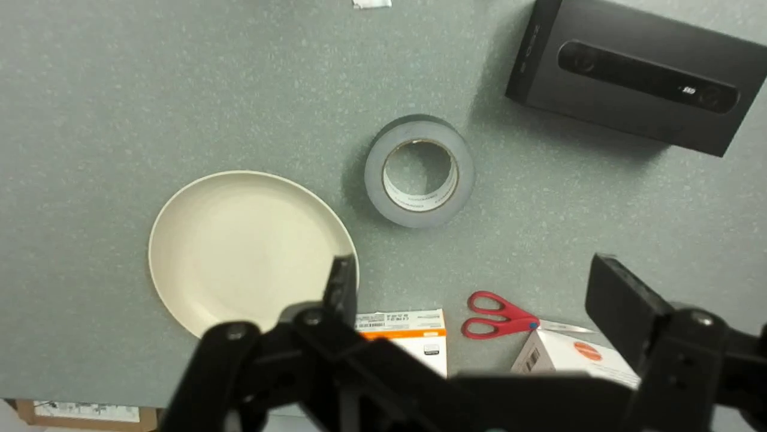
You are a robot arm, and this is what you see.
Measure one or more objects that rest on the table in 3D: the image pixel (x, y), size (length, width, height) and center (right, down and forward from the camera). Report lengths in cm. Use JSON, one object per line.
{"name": "roll of gray tape", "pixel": [435, 208], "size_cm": [11.7, 11.0, 5.3], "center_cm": [3.8, -5.2, 48.0]}

